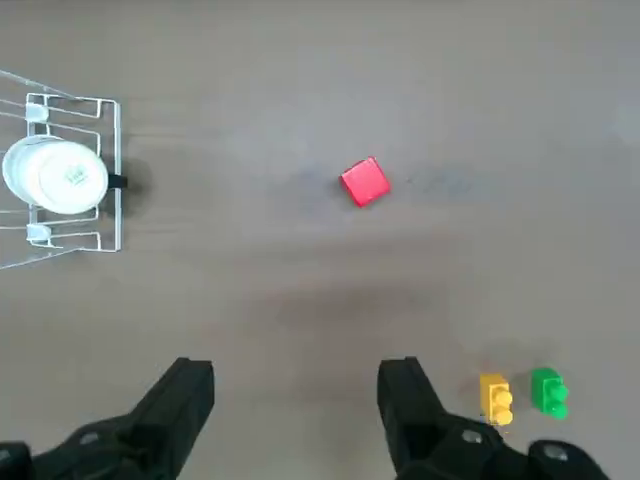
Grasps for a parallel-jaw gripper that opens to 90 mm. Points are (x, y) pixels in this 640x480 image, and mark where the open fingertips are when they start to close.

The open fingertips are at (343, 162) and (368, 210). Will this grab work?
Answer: Yes

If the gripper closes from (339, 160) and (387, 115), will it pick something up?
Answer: No

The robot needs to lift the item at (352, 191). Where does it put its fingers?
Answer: [[340, 196], [385, 168]]

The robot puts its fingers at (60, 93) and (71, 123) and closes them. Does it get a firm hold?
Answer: No

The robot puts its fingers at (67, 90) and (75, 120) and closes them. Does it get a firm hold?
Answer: No

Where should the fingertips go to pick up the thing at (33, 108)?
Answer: [[45, 99], [46, 131]]

